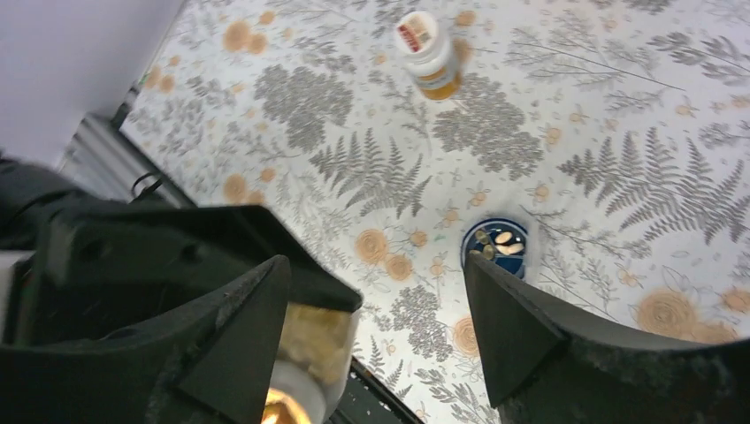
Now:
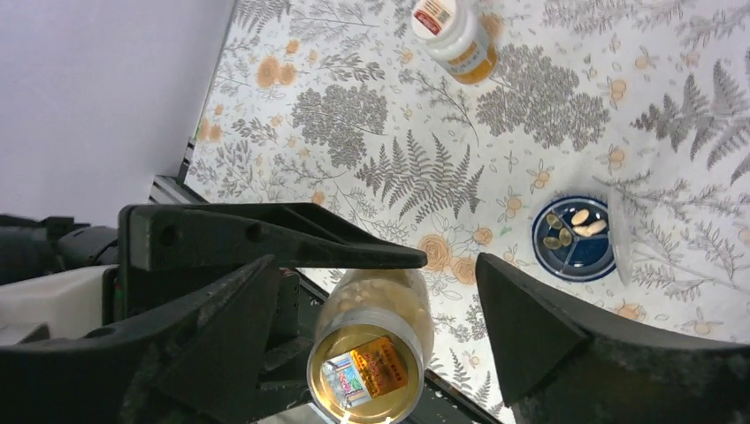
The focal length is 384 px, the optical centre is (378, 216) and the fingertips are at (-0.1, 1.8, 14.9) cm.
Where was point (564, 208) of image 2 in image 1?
[492, 227]
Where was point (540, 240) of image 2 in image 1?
[467, 251]
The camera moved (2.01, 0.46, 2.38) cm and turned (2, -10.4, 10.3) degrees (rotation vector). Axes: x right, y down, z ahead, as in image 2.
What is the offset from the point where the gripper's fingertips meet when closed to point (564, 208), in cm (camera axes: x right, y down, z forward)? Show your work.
Same point in image 1: (492, 227)
Lens distortion: small, but there's too little parallax to triangulate reliably
Depth ~ 33.6 cm
Right of the camera = (x - centre x) * depth / focal length = (564 - 378) * 33.6 / 384 = 16.3 cm
Down from the camera = (y - centre y) * depth / focal length = (208 - 216) * 33.6 / 384 = -0.7 cm
Offset = (right, down, depth) - fingertips = (16.3, -0.7, 33.6) - (-0.1, 1.8, 14.9) = (16.4, -2.5, 18.7) cm
Between the fingers? no
